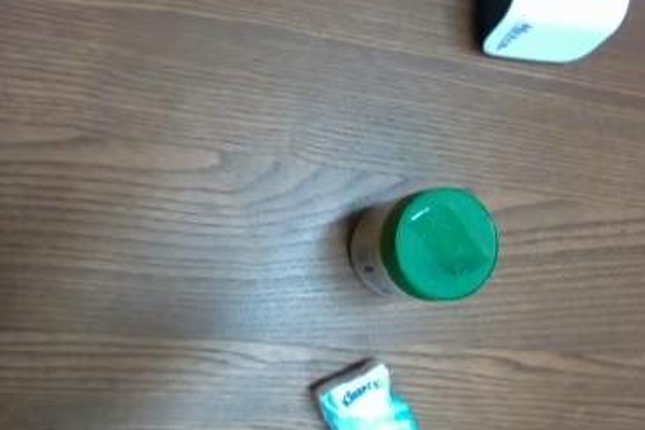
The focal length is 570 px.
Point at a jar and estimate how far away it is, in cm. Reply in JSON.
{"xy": [427, 237], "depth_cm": 32.1}
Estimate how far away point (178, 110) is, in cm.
36.8
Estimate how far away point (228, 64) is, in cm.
37.7
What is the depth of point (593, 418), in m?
0.45
